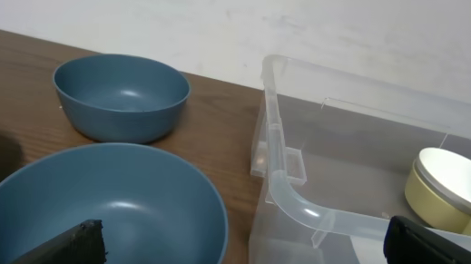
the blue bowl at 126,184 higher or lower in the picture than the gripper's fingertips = higher
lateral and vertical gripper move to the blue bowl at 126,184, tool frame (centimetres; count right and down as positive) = (-10.8, 10.1)
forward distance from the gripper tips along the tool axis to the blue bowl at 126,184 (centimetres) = 16.2
